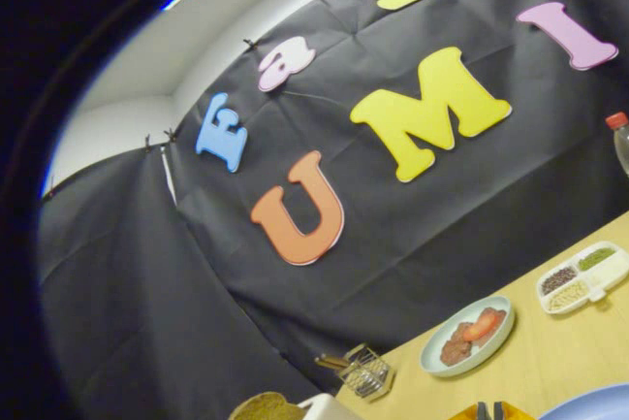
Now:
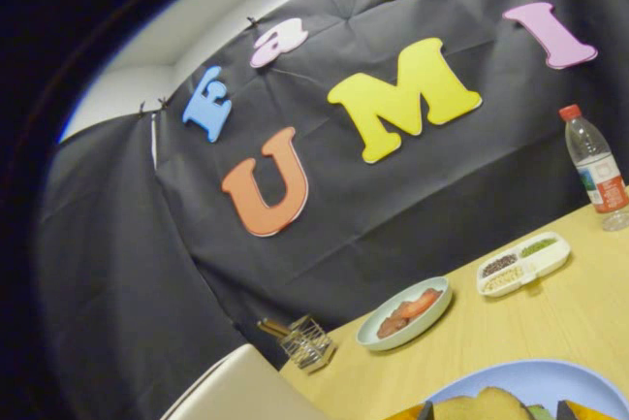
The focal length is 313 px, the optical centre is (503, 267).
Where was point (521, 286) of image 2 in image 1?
[590, 302]
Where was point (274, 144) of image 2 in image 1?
[300, 169]
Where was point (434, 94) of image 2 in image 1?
[462, 105]
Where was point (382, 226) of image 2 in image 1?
[426, 245]
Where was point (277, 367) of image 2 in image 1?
[334, 395]
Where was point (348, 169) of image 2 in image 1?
[383, 190]
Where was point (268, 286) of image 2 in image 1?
[312, 313]
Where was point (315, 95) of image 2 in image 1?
[336, 115]
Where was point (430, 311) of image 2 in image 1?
[498, 334]
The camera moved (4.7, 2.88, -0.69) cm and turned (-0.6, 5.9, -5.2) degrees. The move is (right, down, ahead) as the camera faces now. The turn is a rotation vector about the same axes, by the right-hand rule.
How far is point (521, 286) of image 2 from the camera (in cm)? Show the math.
Same point in image 1: (590, 302)
Lens distortion: too large to triangulate
Depth ≈ 46.6 cm
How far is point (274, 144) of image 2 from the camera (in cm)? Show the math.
Same point in image 1: (300, 169)
Lens distortion: too large to triangulate
Depth ≈ 67.4 cm
